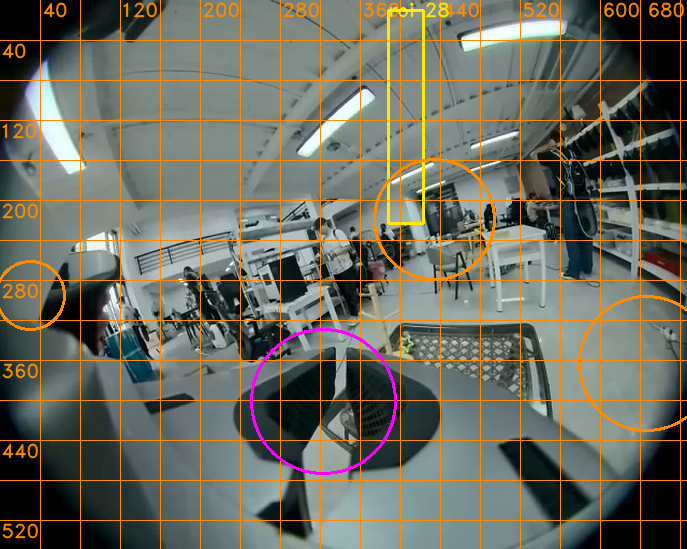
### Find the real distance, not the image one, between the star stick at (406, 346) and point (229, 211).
The Euclidean distance from the star stick at (406, 346) to point (229, 211) measures 922 centimeters.

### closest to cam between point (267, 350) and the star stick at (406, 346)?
Between point (267, 350) and the star stick at (406, 346), the one more in the foreground is the star stick at (406, 346).

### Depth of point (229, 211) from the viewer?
The image puts point (229, 211) at a depth of 681 centimeters.

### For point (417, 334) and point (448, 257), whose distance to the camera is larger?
From the camera's viewpoint, the farther of point (417, 334) and point (448, 257) is point (448, 257).

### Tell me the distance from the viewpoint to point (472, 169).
Along the camera's viewing axis, point (472, 169) is 390 centimeters out.

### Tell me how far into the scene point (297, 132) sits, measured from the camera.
In camera coordinates, point (297, 132) has a depth of 177 centimeters.

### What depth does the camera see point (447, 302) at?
From the look of it, point (447, 302) is 197 centimeters from the camera.

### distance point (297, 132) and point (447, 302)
From point (297, 132) to point (447, 302) it is 311 centimeters.

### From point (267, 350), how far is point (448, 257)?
Point (267, 350) and point (448, 257) are 243 centimeters apart.

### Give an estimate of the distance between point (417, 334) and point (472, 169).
Point (472, 169) lies at a distance from point (417, 334) of about 611 centimeters.

